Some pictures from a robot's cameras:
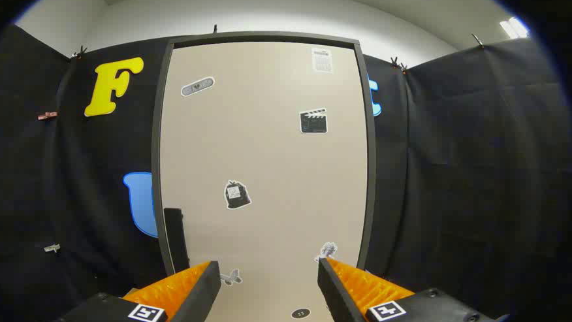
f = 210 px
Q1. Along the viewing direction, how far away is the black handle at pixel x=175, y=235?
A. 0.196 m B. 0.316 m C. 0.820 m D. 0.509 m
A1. B

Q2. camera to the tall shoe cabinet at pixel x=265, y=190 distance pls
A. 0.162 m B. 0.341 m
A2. B

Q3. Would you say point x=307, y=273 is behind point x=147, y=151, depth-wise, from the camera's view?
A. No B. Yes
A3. A

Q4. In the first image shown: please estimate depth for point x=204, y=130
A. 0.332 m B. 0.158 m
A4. A

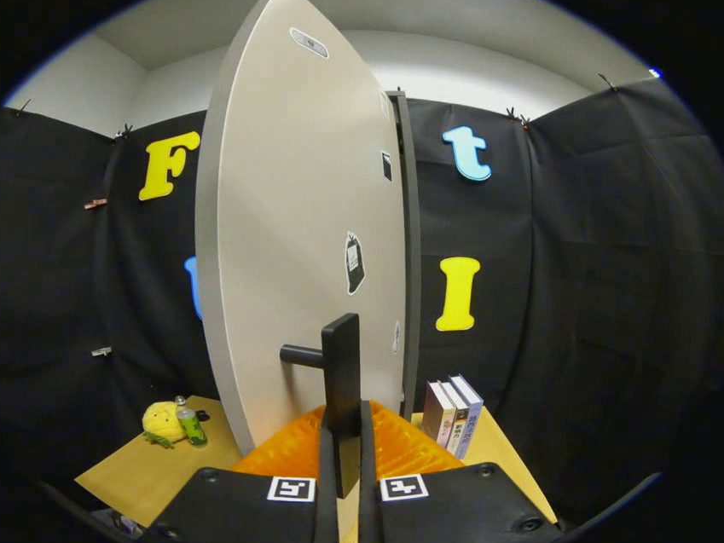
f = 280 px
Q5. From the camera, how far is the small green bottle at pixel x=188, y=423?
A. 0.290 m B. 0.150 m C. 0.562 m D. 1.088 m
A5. C

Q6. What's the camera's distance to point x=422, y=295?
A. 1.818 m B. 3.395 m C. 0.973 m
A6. C

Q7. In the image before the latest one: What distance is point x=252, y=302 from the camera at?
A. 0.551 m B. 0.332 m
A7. B

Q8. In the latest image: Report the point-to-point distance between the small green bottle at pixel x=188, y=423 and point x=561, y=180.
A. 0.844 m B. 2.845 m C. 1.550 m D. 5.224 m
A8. C

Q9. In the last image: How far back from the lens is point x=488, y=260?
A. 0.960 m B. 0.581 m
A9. A

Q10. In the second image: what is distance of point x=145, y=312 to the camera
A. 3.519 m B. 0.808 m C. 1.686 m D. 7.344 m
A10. B

